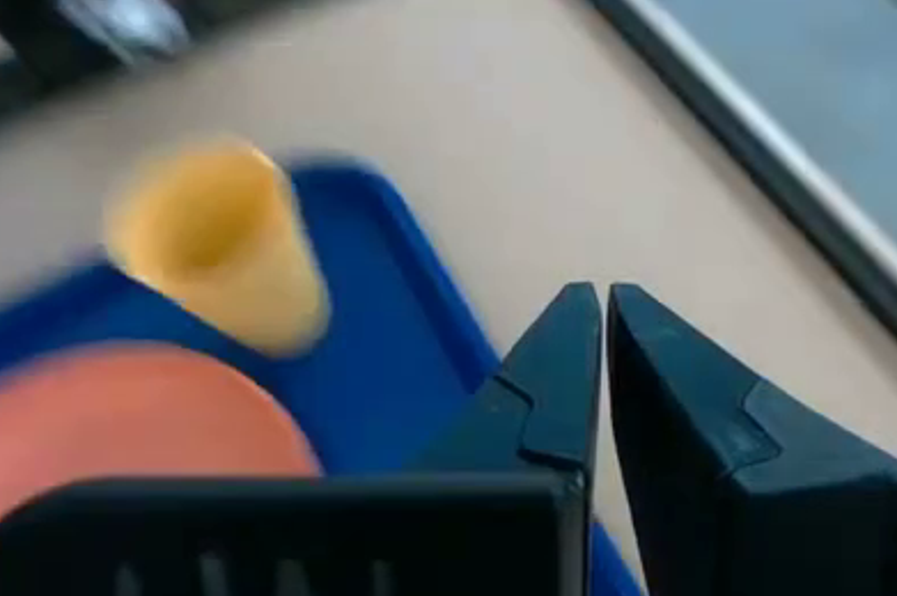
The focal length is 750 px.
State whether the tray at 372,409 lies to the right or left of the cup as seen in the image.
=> Right
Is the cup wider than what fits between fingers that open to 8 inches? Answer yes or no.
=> No
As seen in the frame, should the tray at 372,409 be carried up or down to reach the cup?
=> Up
